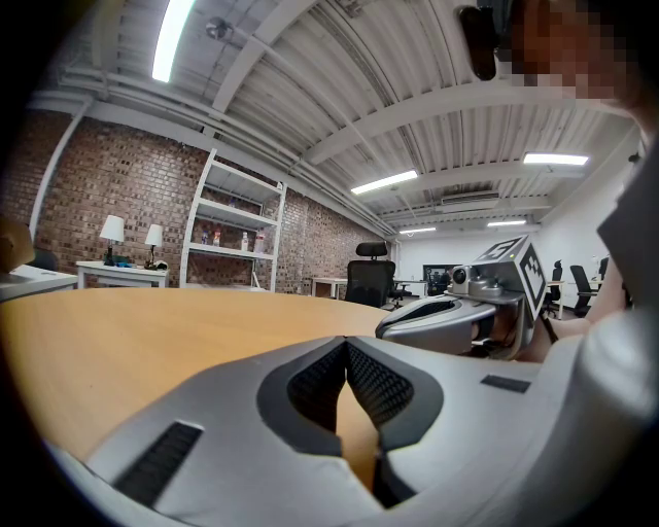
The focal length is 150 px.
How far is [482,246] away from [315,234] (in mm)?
5335

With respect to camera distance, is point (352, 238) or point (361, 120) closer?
point (361, 120)

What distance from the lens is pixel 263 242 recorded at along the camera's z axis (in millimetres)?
1776

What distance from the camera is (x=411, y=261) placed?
530.3cm

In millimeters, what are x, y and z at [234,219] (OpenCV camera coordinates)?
(-1332, -475, 1660)

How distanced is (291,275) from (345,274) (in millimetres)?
1749

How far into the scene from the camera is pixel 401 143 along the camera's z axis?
2.118m

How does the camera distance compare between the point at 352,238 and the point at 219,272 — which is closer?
the point at 219,272

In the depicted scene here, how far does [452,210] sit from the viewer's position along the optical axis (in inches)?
146.51

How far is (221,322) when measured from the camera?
0.278 m

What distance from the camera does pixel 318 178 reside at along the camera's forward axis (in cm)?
281.1

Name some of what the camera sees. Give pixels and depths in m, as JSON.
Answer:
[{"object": "black office chair", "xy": [368, 280], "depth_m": 1.519}]

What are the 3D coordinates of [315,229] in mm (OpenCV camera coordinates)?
(-572, -627, 3264)

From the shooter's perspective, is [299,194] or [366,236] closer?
[299,194]

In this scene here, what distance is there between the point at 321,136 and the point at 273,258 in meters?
2.020

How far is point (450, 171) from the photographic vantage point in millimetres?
2423

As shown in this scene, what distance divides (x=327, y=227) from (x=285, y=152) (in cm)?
188.2

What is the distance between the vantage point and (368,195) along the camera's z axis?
3.627 meters
